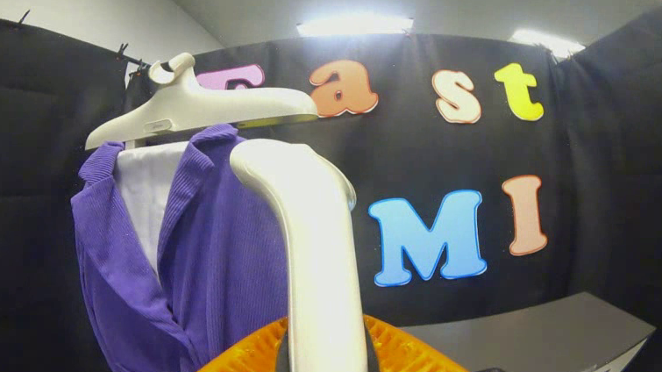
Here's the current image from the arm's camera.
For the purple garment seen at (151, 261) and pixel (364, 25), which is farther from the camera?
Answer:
The farther one is pixel (364, 25).
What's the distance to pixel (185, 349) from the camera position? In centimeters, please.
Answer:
It's roughly 22.7 centimeters from the lens.
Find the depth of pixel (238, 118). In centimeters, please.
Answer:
The depth is 30.2 centimeters.
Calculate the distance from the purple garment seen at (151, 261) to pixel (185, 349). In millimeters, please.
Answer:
Around 119 millimeters, point to point.
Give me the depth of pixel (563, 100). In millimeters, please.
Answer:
The depth is 824 millimeters.
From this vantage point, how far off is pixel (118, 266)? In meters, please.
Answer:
That's 0.237 meters.
